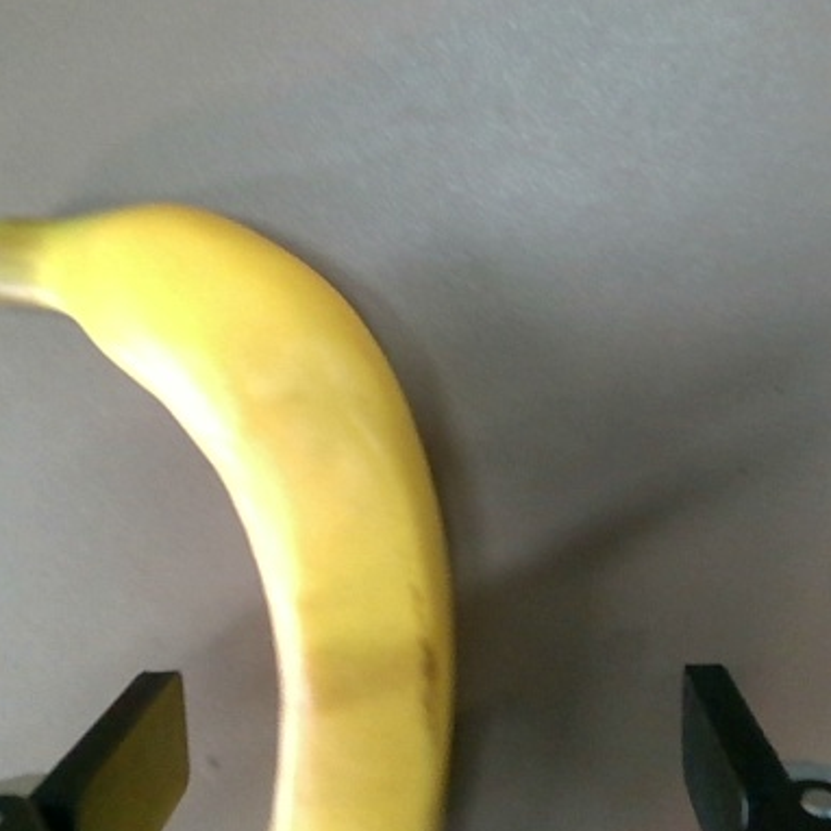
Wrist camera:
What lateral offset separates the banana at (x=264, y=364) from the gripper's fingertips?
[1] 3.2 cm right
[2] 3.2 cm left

2

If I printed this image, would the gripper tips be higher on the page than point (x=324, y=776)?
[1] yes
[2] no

1

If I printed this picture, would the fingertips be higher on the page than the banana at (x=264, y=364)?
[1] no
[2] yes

1

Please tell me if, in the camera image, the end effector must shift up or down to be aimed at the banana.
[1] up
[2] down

1

